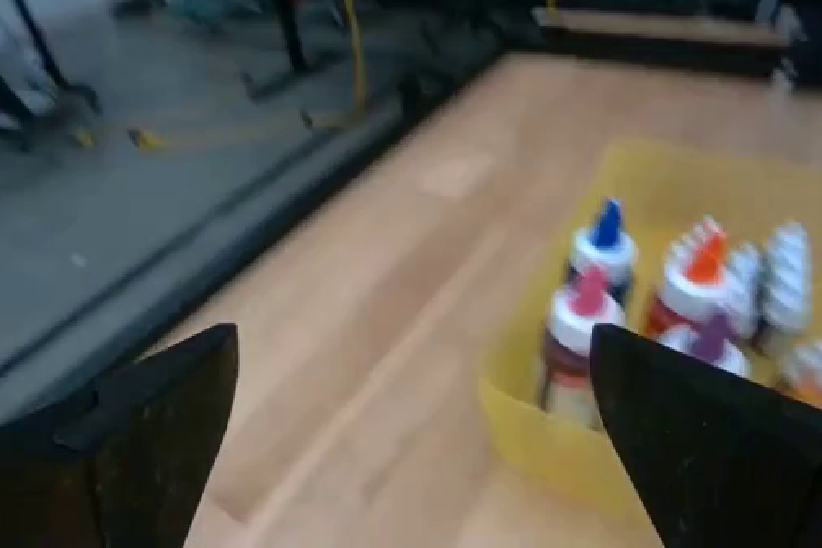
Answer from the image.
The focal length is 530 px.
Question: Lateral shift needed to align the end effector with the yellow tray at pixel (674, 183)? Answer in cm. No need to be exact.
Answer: Just about 22 centimetres right.

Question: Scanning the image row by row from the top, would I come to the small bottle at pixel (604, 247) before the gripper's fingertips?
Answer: Yes.

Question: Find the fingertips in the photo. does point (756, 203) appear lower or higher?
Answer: Point (756, 203) is higher in the photo.

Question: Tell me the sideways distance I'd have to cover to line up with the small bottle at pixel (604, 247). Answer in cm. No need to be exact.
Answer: Roughly 10 centimetres right for the small bottle at pixel (604, 247).

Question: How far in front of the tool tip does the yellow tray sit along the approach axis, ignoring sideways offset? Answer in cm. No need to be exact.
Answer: 29 centimetres more.

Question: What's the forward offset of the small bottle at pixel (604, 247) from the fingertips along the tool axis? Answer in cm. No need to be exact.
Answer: Estimated 15 centimetres.

